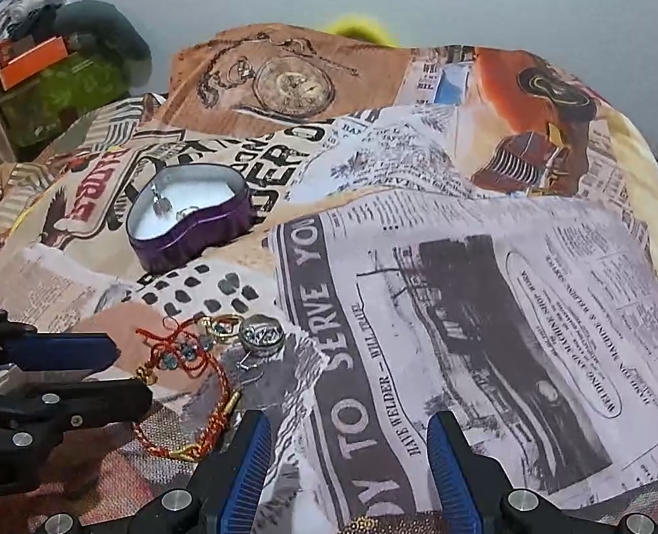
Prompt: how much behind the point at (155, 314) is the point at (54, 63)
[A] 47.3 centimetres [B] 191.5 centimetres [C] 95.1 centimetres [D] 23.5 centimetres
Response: C

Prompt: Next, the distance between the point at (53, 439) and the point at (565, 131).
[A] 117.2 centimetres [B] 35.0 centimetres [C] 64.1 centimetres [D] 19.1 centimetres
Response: C

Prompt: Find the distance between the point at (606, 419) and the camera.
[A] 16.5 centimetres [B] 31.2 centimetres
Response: A

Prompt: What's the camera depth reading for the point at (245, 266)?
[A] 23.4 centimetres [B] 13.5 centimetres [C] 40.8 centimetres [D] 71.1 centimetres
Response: A

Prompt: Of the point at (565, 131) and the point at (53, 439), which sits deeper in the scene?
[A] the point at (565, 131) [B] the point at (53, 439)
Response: A

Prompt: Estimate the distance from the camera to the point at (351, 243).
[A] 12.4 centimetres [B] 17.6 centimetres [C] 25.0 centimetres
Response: C

